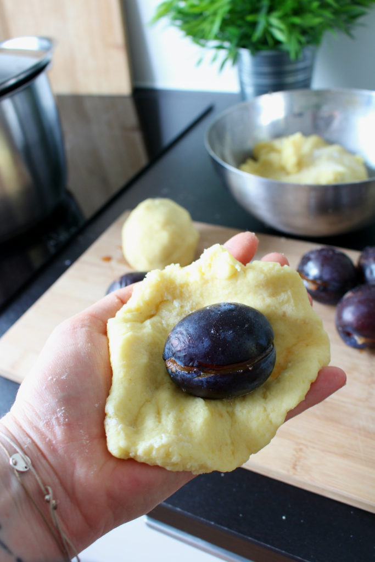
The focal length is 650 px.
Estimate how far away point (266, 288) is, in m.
0.302
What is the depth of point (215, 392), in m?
0.277
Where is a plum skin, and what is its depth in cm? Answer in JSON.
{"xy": [220, 350], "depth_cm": 27.0}
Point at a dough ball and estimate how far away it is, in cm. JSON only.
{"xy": [189, 416], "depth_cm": 28.0}
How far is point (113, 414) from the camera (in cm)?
27.6
